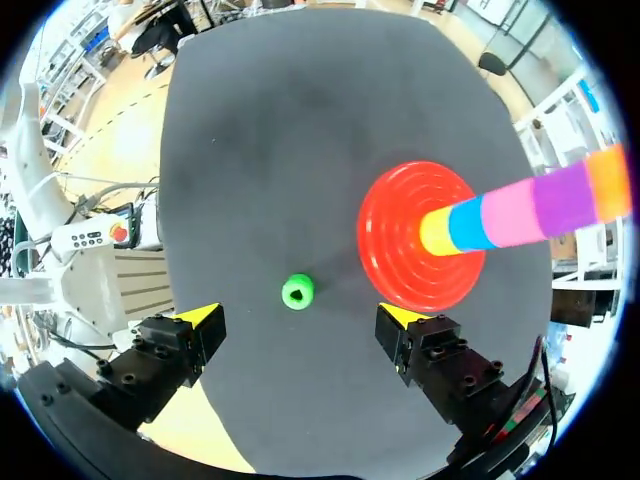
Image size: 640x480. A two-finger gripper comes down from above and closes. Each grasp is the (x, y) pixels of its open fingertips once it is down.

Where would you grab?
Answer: [[277, 279], [321, 300]]

